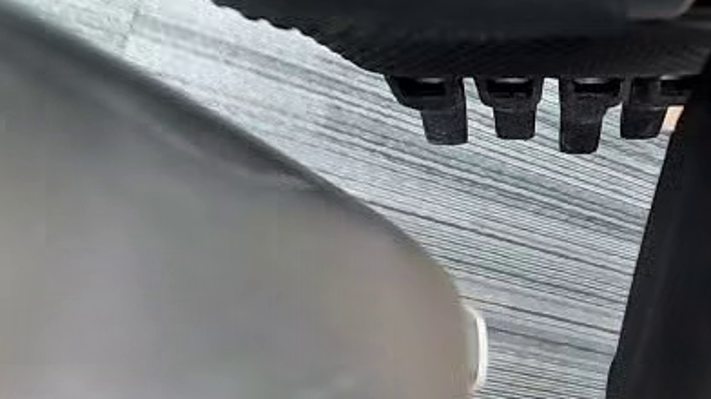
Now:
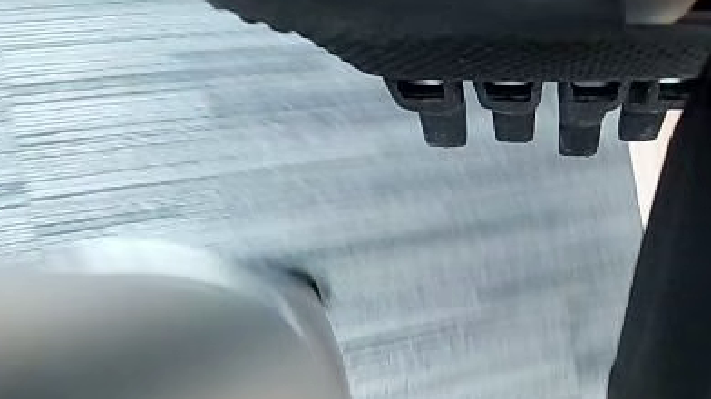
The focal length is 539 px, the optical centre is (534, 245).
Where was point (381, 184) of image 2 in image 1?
[460, 250]
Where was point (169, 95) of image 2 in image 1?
[293, 81]
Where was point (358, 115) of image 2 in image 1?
[466, 173]
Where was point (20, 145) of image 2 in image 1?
hidden
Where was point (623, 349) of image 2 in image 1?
on the gripper
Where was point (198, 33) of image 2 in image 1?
hidden
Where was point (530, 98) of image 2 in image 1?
on the gripper
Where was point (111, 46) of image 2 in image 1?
hidden
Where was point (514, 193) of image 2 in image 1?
[588, 312]
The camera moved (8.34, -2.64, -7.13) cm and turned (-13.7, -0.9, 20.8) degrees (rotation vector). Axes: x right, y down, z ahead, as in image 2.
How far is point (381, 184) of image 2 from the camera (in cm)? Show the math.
Match in image 1: (460, 250)
Lens distortion: small
Without the rotation = (460, 250) rotated by (13.7, 0.9, -20.8) degrees = (450, 147)
Parallax in x = 450 - 381 = 69 px
Pixels from centre = 450 - 534 = -84 px
Depth = (focal length · move right - pixels from centre · move ahead) / parallax = (539 · 8.34 - (-84) · (-7.13)) / 69 = (4495.26 - 598.92) / 69 = 3896.34 / 69 = 56.5 cm
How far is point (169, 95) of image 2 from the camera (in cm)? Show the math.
Match in image 1: (293, 81)
Lens distortion: small
Without the rotation = (293, 81) rotated by (13.7, 0.9, -20.8) degrees = (213, 39)
Parallax in y = 39 - 95 = -56 px
Pixels from centre = 39 - 245 = -206 px
Depth = (focal length · move down - pixels from centre · move ahead) / parallax = (539 · (-2.64) - (-206) · (-7.13)) / (-56) = (-1422.96 - 1468.78) / (-56) = -2891.74 / (-56) = 51.6 cm
